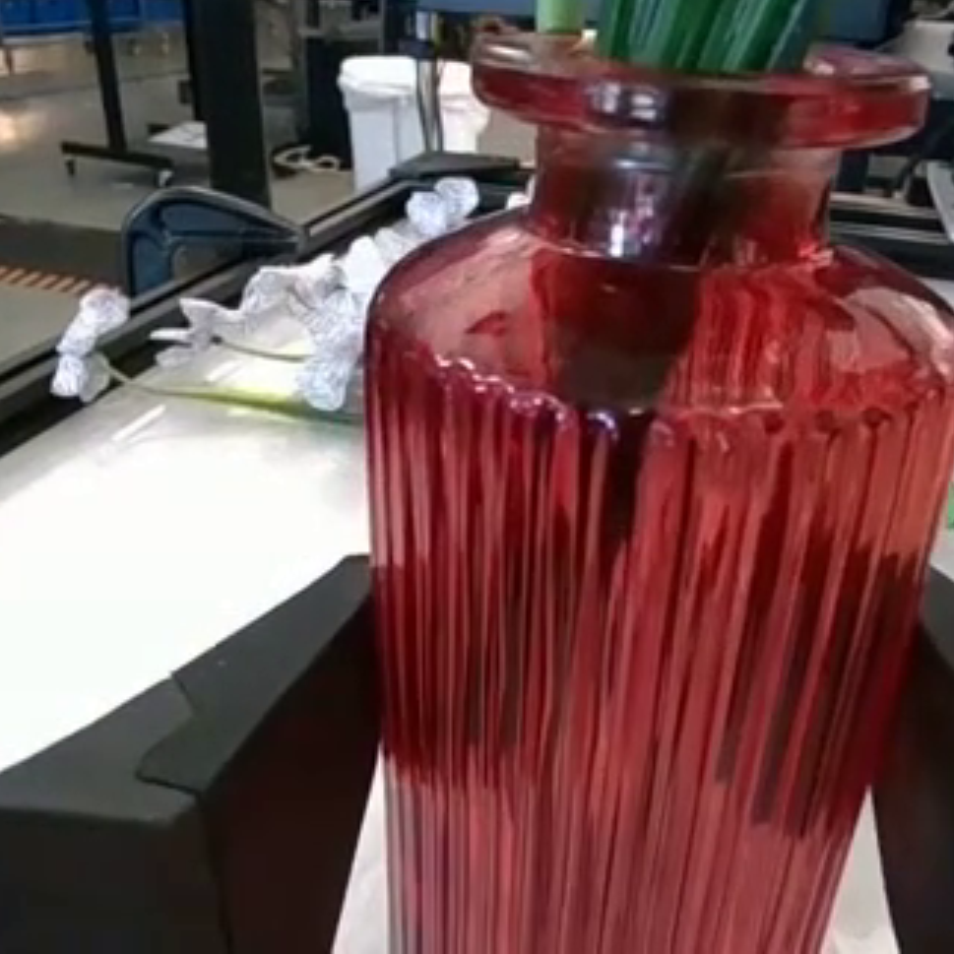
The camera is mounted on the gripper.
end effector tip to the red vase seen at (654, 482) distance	4 cm
